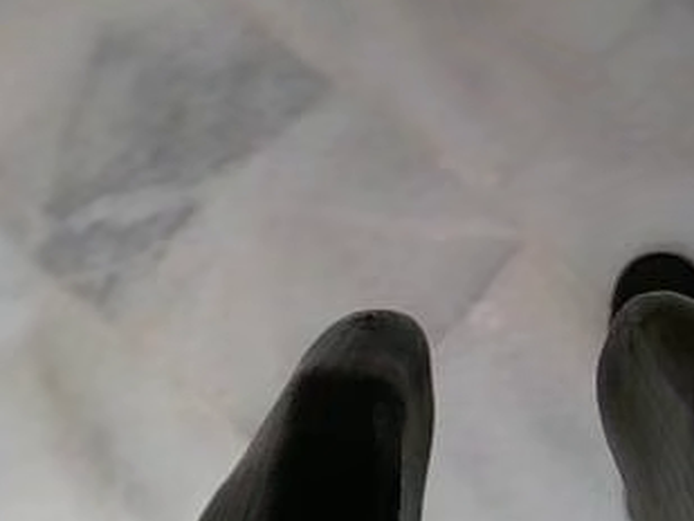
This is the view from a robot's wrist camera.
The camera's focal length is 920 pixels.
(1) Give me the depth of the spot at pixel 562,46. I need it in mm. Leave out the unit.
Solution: 623
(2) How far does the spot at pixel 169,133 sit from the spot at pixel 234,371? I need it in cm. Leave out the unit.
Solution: 18.4
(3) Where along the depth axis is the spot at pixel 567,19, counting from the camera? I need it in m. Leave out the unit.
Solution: 0.621
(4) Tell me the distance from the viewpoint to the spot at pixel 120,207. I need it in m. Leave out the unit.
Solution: 0.718
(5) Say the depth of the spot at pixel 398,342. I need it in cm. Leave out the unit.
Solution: 8.9
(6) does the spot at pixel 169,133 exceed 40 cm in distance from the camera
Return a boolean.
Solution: true
